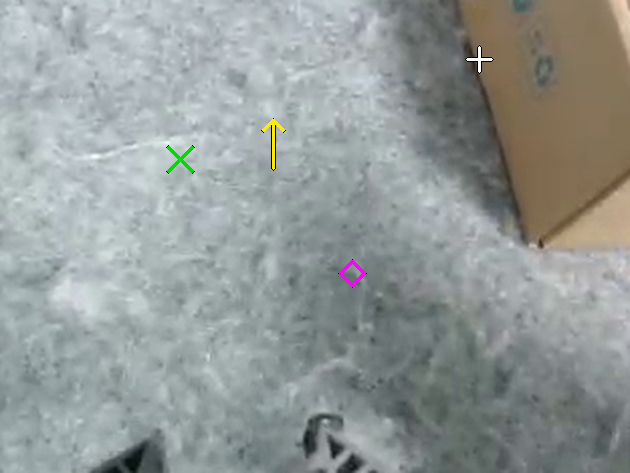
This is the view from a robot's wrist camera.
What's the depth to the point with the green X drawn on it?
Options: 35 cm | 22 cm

22 cm

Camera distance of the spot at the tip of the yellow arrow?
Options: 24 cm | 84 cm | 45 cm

24 cm

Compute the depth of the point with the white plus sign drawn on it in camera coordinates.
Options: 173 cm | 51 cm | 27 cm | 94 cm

27 cm

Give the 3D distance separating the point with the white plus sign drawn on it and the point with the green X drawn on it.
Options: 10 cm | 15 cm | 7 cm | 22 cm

10 cm

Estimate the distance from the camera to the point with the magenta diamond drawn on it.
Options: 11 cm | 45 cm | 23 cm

23 cm

